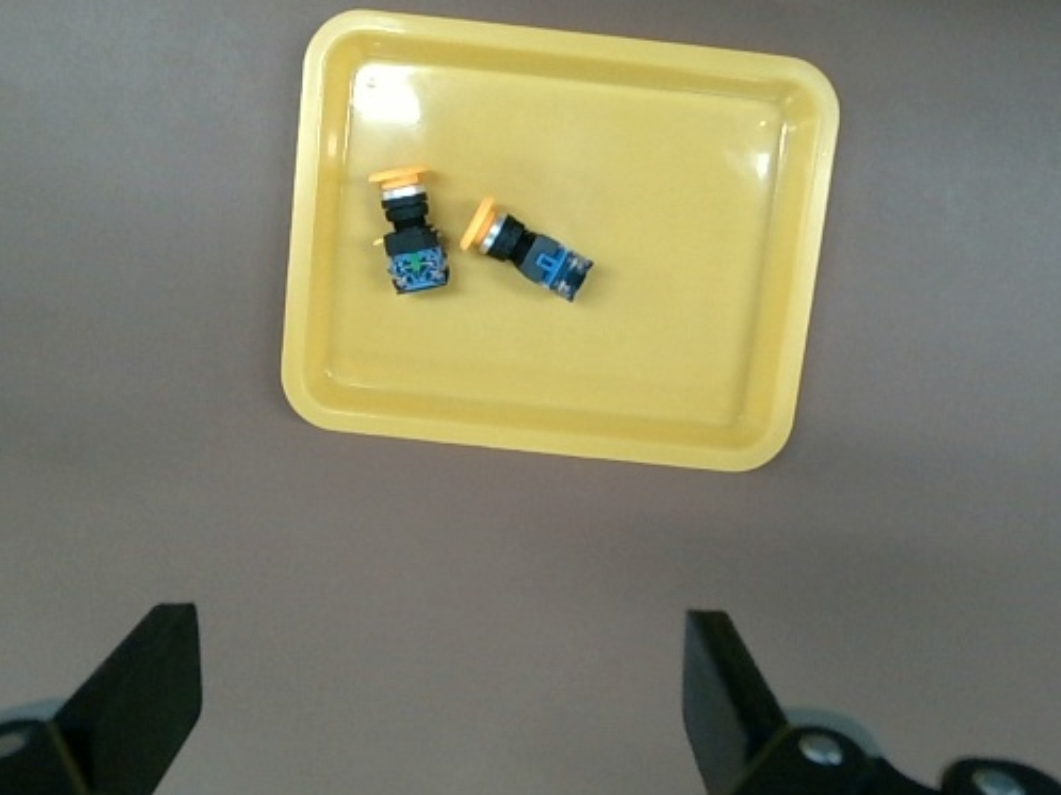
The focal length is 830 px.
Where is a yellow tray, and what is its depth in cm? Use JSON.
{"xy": [665, 158], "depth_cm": 54.5}
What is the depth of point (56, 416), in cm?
56.6
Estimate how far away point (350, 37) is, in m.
0.518
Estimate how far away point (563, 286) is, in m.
0.521
